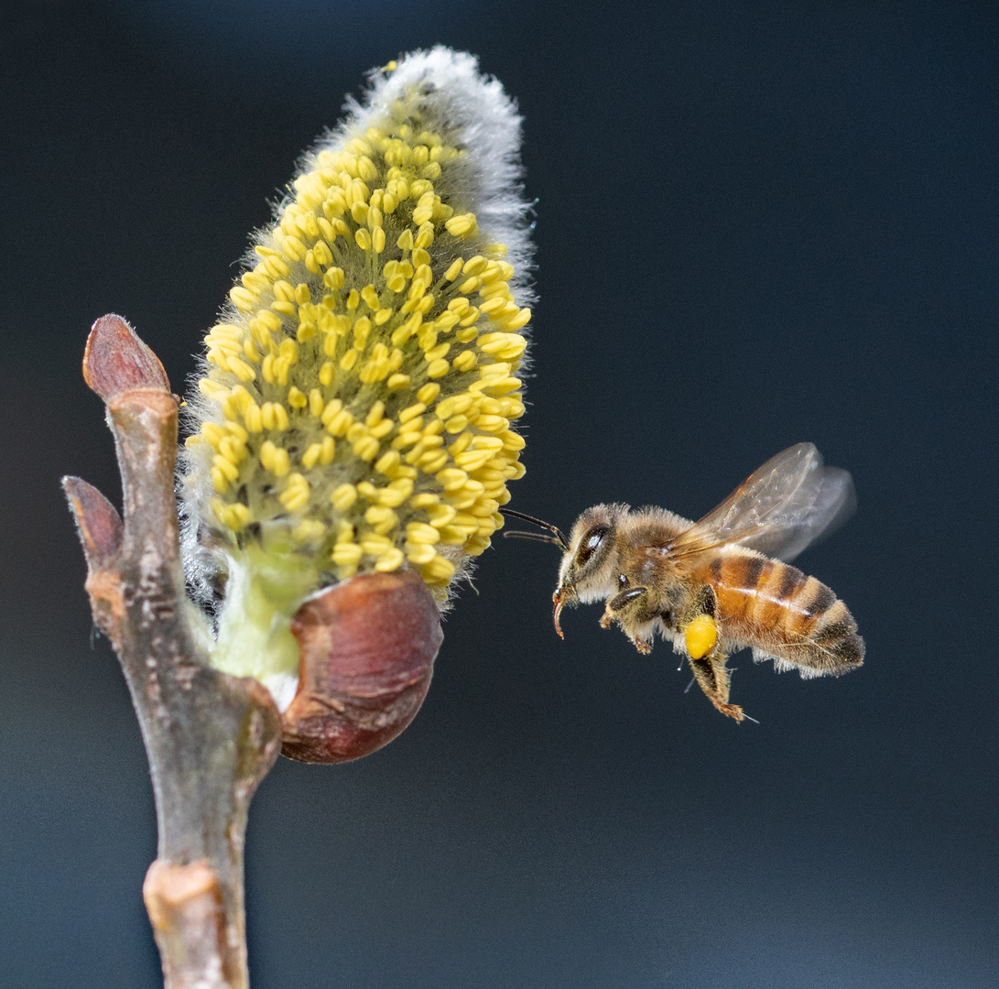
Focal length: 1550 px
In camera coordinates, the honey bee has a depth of 7cm.
